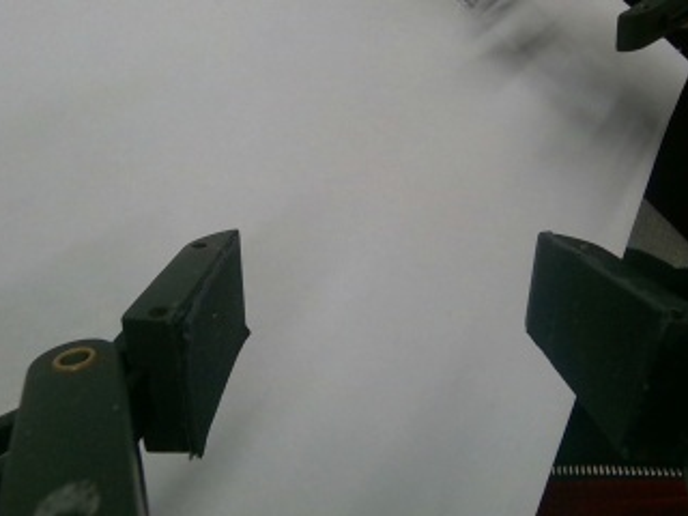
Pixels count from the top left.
**Question:** please estimate depth for the spot at pixel (246, 173)
Answer in cm. No need to be exact. Just the number.
**Answer:** 19

**Question:** Would the spot at pixel (3, 330) be more than 10 cm from the camera in this shot? Return a boolean.
**Answer:** True

**Question:** Camera distance of the spot at pixel (605, 65) in cm? No need to be exact. Just the number.
**Answer:** 37

